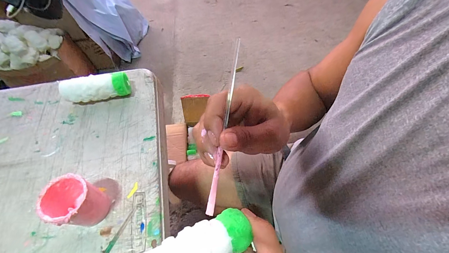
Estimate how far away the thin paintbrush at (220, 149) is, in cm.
20.9
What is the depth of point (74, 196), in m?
0.23
